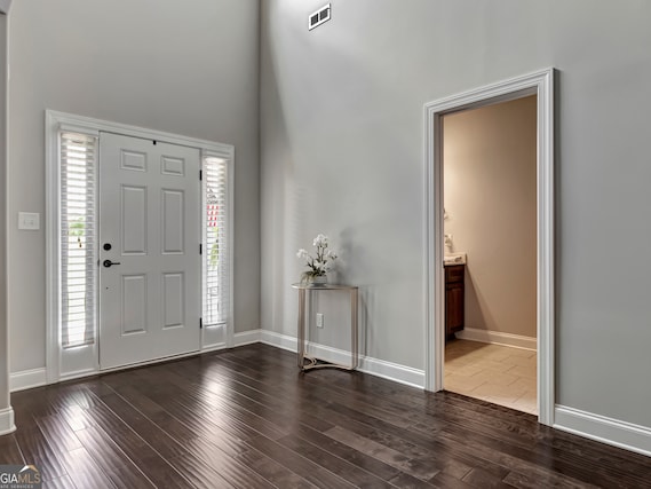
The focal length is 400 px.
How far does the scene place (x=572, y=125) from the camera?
240cm

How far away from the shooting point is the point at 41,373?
3320mm

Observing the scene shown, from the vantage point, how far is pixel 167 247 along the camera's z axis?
159 inches

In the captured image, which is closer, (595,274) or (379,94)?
(595,274)

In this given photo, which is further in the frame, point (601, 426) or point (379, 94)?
point (379, 94)

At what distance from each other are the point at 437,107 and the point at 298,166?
1708 millimetres

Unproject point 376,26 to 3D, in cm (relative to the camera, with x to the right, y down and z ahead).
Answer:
(45, -189, 349)

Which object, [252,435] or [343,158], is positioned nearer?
[252,435]

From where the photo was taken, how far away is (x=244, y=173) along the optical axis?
467 centimetres

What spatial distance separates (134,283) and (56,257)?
0.67 m

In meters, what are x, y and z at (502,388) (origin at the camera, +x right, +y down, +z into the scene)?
(1.41, 1.14, 3.15)

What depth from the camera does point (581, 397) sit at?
2365 mm

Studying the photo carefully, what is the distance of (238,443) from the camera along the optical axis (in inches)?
91.7

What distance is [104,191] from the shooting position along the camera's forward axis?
142 inches

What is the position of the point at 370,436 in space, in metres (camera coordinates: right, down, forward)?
(0.27, 1.14, 2.38)

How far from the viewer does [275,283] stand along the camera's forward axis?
4.61 meters

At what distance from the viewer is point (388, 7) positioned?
134 inches

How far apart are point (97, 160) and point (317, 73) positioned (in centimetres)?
221

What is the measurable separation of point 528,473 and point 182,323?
3307 mm

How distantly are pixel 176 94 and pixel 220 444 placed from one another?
132 inches

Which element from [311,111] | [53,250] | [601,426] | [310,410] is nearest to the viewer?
[601,426]

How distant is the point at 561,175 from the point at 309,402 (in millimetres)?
2268

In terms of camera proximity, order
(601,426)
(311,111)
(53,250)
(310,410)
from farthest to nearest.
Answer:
(311,111) → (53,250) → (310,410) → (601,426)
